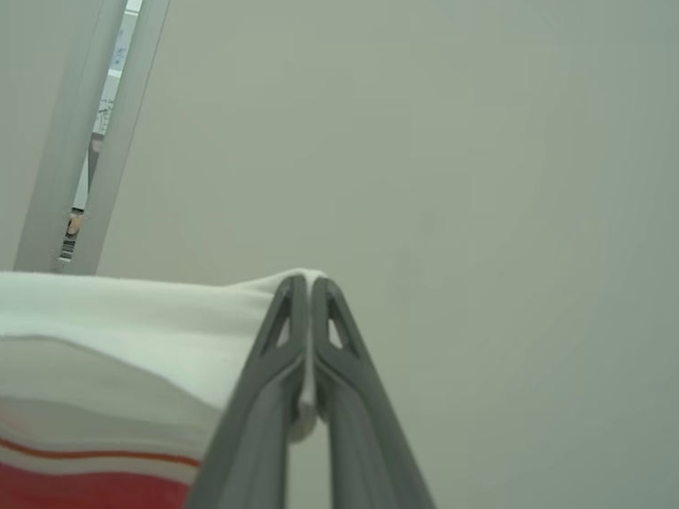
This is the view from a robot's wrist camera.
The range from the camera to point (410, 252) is 470 millimetres.
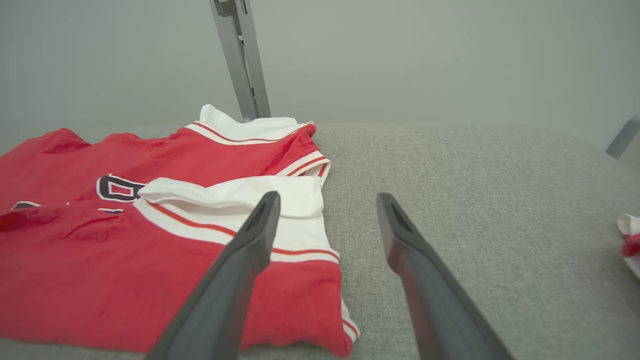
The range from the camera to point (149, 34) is 513 millimetres.
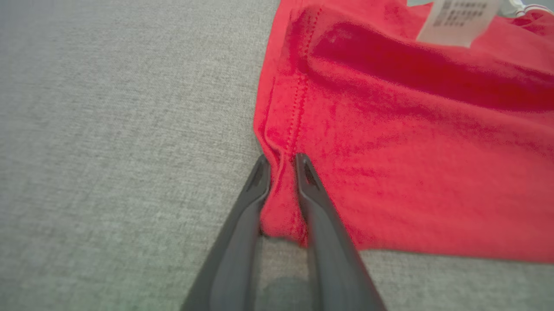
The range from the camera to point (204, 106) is 105 millimetres.
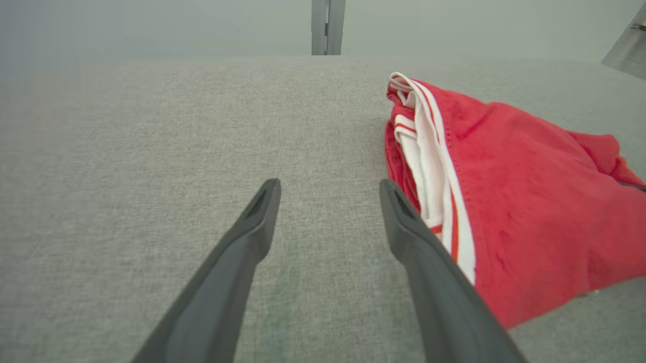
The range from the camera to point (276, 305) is 113 millimetres.
